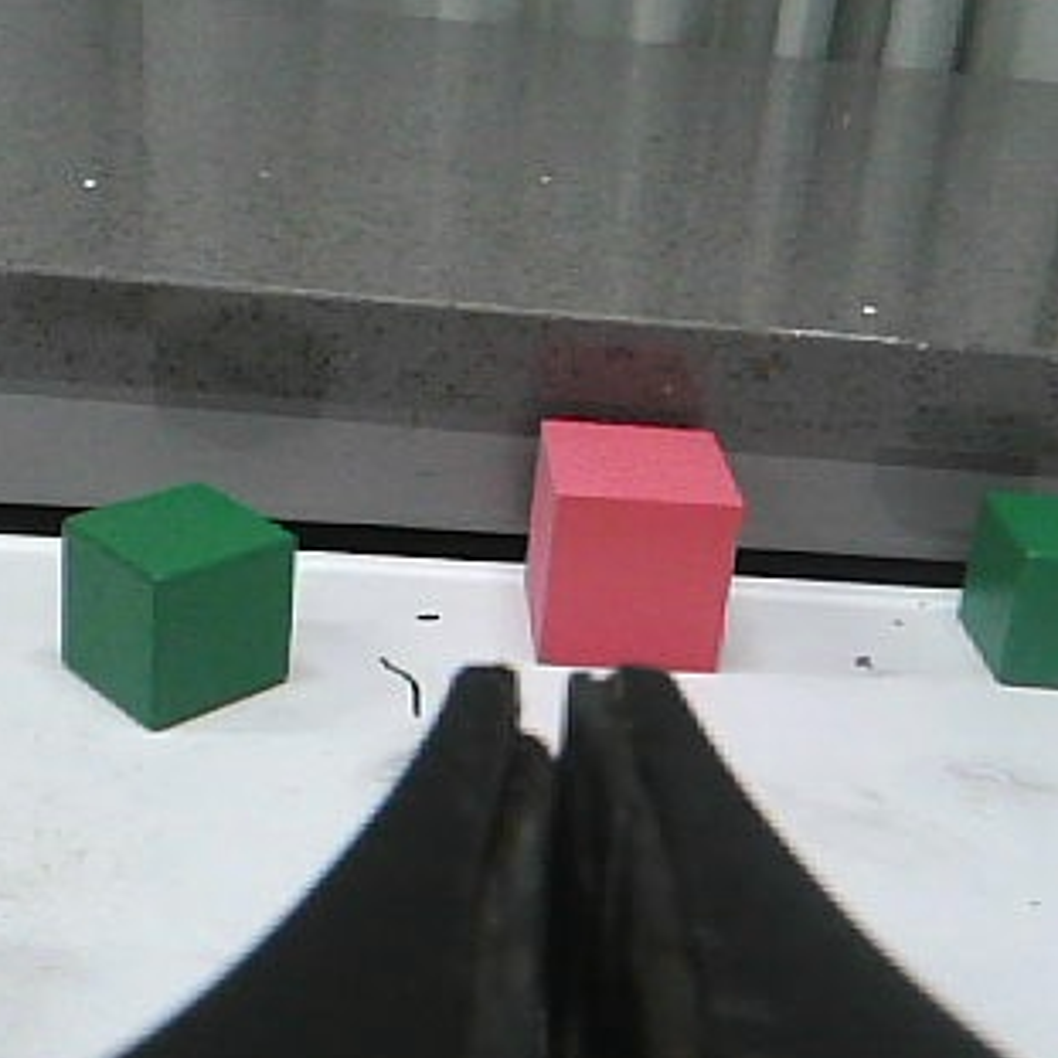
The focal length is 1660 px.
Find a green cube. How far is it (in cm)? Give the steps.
Location: (182, 569)
Endpoints: (178, 488), (178, 719)
Size in the image = 719 - 488 = 231 px
Physical size ≈ 6.8 cm
Depth = focal length * physical size / size in the image = 1660 * 6.8 / 231 = 48.9 cm
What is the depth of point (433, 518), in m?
0.592
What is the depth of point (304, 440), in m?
0.576
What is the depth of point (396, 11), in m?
1.163
